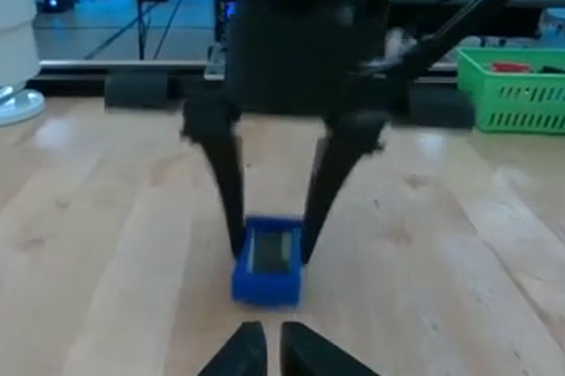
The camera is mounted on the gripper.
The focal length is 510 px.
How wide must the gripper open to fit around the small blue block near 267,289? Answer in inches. 1.3 inches
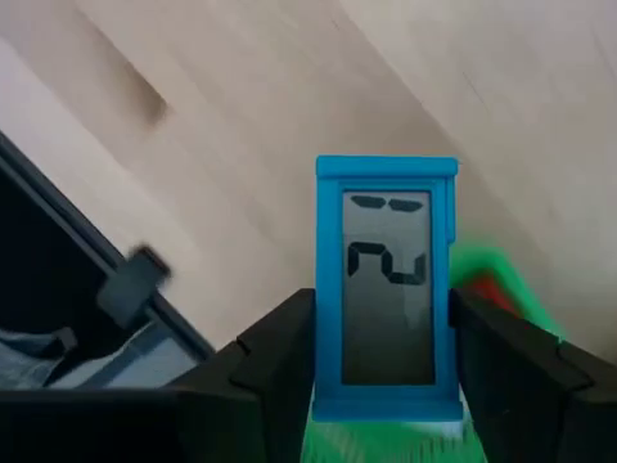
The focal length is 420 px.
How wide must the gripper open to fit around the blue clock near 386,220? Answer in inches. 1.2 inches
